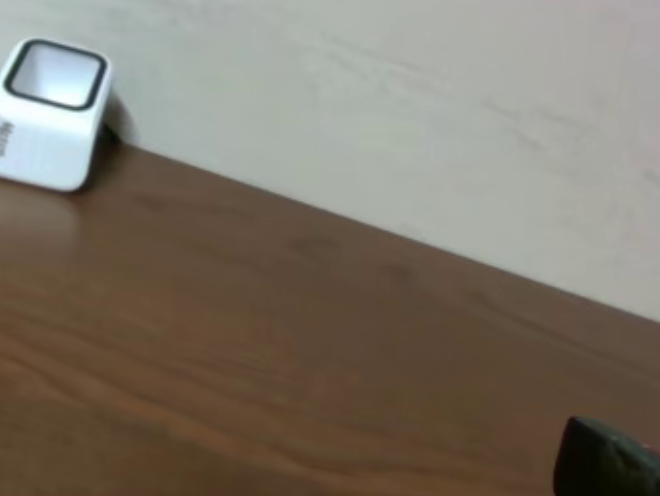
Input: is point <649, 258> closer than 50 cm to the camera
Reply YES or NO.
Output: NO
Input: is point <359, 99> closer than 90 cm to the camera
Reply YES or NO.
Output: YES
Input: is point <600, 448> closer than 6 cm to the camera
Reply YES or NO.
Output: NO
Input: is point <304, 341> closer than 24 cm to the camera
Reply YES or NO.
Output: NO
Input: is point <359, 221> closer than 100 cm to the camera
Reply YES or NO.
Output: YES
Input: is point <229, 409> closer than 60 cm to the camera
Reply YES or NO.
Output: YES
